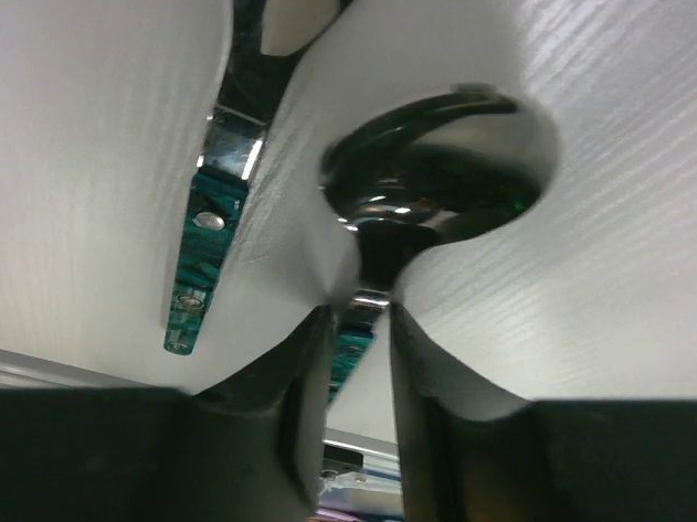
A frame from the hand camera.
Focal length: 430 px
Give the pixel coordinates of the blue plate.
I can't see the blue plate here.
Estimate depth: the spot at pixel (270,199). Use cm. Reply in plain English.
I'd estimate 10.5 centimetres.
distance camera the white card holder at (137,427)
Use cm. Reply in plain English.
I don't see any white card holder in this image.
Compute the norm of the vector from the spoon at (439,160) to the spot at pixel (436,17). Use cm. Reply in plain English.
Around 2.9 centimetres, point to point.
